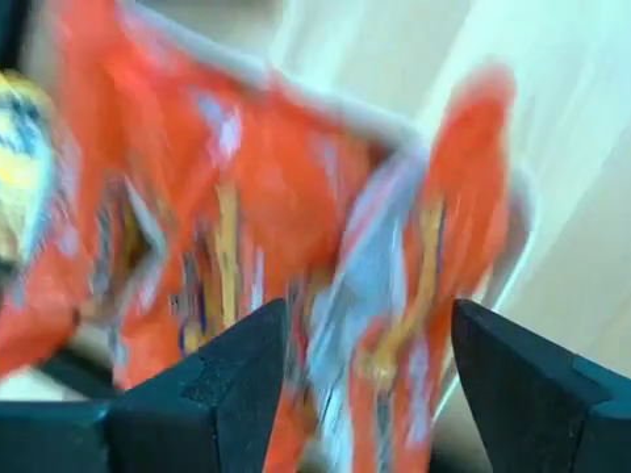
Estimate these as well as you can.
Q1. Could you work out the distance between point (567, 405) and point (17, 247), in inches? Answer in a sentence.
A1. The distance of point (567, 405) from point (17, 247) is about 10.7 in.

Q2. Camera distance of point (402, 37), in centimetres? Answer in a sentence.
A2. Relative to the camera, point (402, 37) sits at a depth of 21.8 cm.

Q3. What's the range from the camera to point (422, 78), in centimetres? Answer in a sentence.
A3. From the viewpoint of this photo, point (422, 78) is 21.9 cm away.

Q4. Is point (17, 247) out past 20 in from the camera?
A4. nope

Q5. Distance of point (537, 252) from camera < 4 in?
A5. nope

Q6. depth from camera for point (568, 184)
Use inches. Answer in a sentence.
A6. From the lens, point (568, 184) is about 8.3 in away.

